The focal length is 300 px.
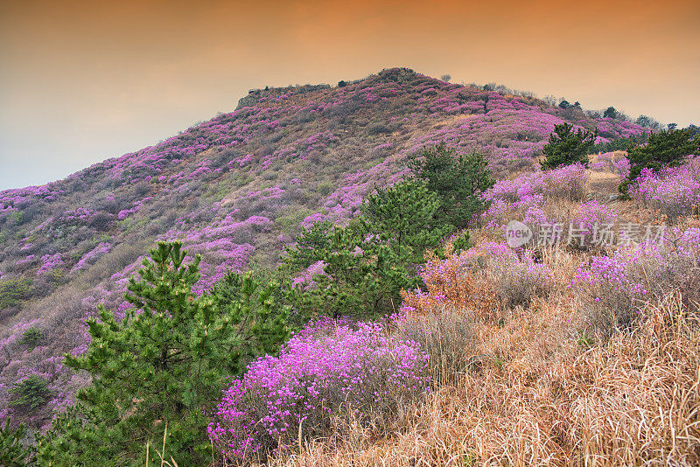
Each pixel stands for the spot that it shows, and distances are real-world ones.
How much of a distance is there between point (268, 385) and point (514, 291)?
158 inches

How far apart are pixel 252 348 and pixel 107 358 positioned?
51.4 inches

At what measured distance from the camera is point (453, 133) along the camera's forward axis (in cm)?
2177

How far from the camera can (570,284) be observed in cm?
449

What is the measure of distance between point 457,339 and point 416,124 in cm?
2673

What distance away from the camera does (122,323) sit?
318 centimetres

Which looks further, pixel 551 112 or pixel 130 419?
pixel 551 112

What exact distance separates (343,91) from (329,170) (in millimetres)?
20209

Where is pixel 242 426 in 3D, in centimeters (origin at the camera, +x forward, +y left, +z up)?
(287, 103, -186)

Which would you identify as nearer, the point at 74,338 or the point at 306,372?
the point at 306,372

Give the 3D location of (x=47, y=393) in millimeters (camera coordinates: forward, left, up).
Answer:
(8117, 8239, -4352)

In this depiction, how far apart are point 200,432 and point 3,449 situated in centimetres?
294

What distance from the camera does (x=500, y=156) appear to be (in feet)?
53.0

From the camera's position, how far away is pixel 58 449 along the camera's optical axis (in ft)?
8.51

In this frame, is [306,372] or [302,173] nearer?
[306,372]

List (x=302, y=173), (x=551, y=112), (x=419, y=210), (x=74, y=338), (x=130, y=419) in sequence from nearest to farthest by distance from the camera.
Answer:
(x=130, y=419), (x=419, y=210), (x=74, y=338), (x=302, y=173), (x=551, y=112)

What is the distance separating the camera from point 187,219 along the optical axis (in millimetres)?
19609

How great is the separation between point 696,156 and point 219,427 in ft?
42.5

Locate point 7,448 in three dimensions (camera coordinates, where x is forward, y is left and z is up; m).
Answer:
(3.70, 4.25, -2.67)

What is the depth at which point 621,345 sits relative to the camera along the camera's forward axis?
2.54 metres

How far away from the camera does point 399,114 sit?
3083 cm

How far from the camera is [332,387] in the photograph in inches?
120

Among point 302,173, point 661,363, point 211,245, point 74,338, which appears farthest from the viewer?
point 302,173
